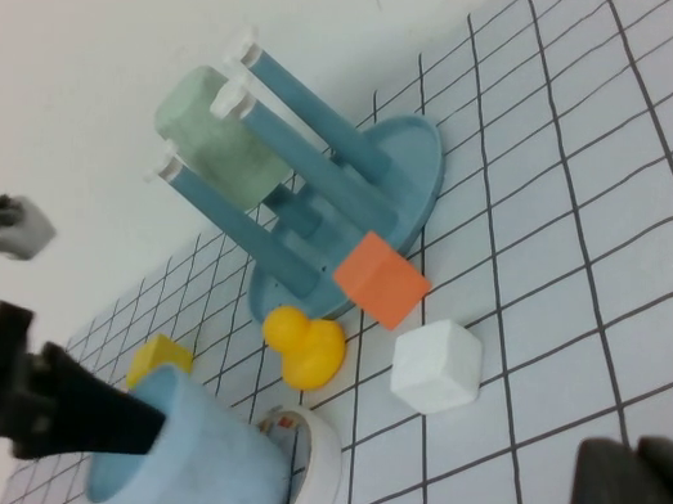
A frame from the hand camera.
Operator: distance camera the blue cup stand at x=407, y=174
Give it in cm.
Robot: 47.1
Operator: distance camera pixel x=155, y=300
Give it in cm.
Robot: 66.4
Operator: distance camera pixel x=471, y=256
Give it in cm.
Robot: 38.9
